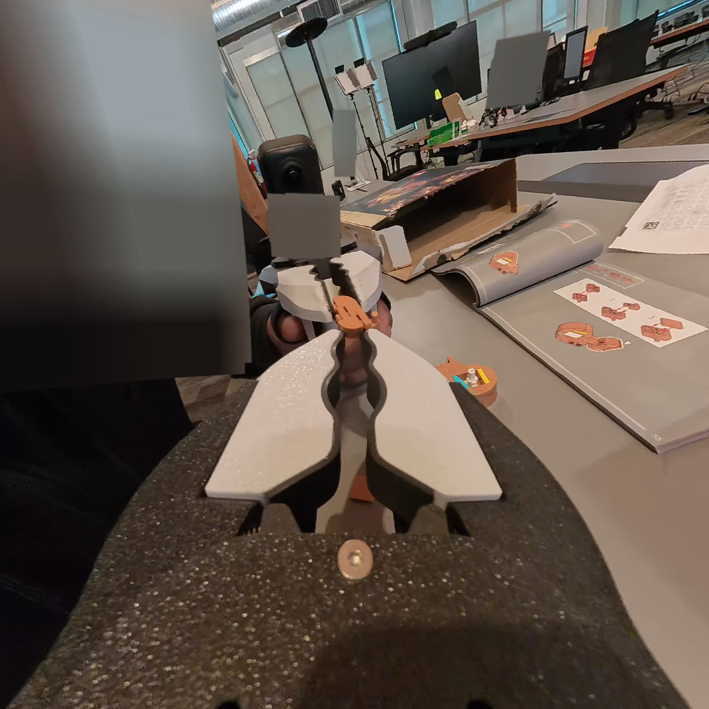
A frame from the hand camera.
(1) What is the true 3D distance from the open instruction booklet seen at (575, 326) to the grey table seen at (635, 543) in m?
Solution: 0.16 m
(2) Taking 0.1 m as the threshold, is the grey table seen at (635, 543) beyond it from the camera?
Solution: yes
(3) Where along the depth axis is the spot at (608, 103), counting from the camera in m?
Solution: 1.75 m
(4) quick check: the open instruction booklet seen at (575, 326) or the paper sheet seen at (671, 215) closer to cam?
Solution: the open instruction booklet
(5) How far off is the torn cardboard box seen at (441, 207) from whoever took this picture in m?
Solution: 0.66 m
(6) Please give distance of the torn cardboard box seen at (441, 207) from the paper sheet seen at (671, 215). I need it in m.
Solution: 0.42 m
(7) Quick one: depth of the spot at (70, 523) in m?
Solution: 0.16 m
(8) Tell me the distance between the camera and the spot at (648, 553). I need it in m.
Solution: 0.13 m
